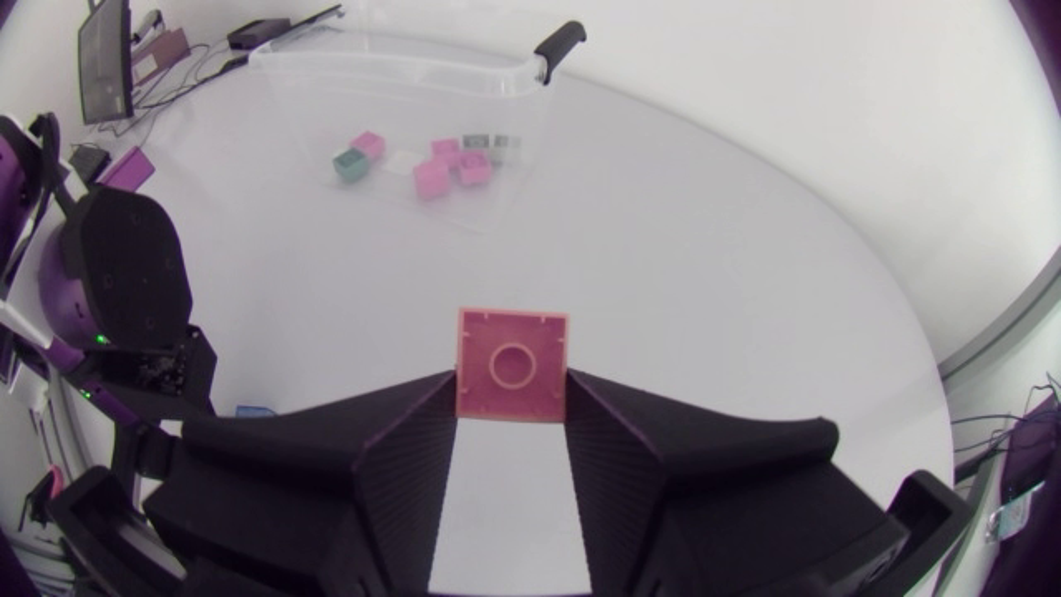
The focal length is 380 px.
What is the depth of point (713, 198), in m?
0.422
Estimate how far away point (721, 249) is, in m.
0.372
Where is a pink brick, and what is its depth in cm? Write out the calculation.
Location: (509, 340)
Edges: (457, 363), (565, 367)
Span in the image = √((565 - 457)² + (367 - 363)²) = 108 px
Physical span ≈ 2.9 cm
Depth = focal length × physical span / span in the image = 380 × 2.9 / 108 = 10.2 cm
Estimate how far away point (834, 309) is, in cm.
33.8
